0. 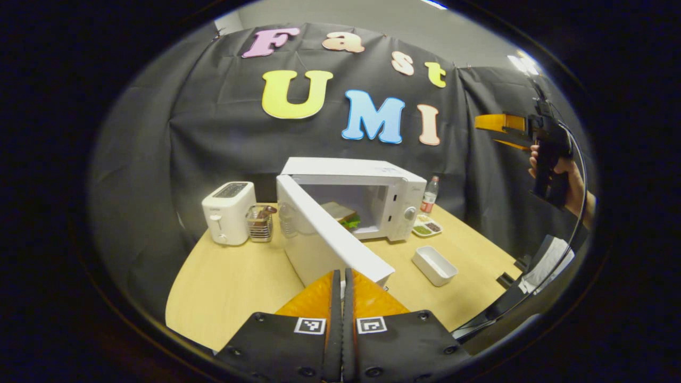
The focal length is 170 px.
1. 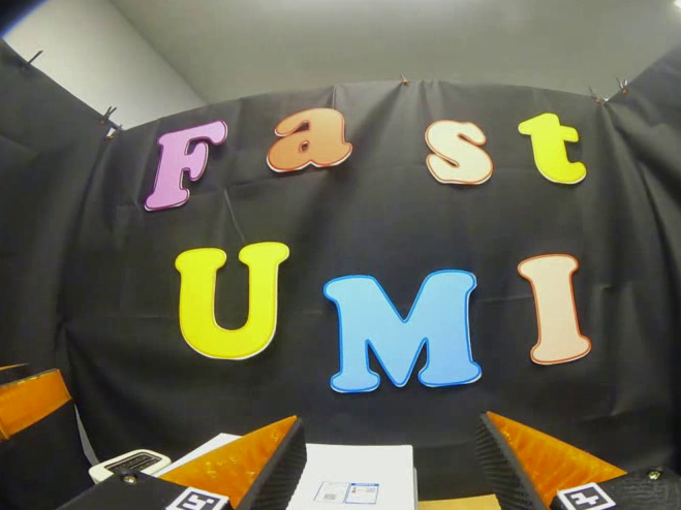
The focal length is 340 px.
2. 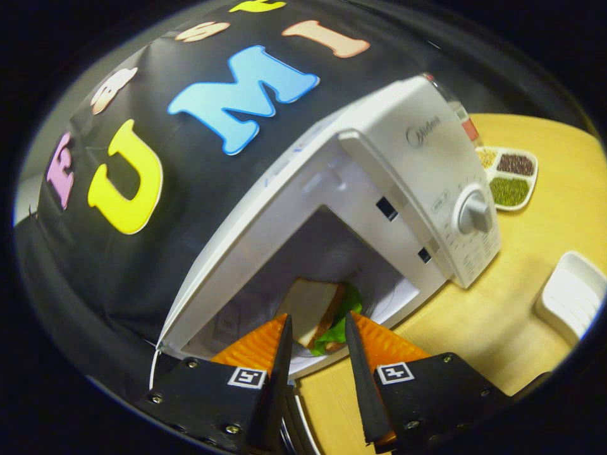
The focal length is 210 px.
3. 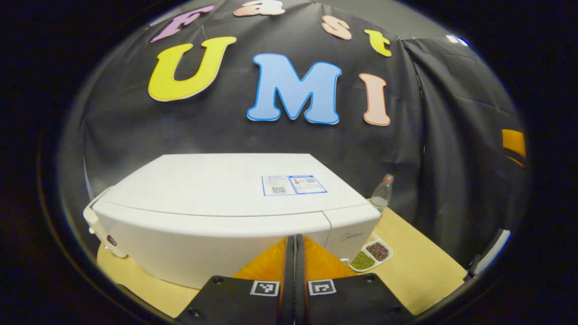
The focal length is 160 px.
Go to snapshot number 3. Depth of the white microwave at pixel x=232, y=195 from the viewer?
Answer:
Roughly 0.192 m.
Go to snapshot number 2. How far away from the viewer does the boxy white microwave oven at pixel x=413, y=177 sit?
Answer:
The boxy white microwave oven at pixel x=413, y=177 sits about 0.098 m away.
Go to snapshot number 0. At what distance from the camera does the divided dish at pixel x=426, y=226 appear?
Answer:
Roughly 0.701 m from the viewpoint.
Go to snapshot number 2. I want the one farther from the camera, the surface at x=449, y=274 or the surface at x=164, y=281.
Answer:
Probably the surface at x=164, y=281.
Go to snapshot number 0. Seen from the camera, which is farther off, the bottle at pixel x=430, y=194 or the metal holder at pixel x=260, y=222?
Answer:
That would be the bottle.
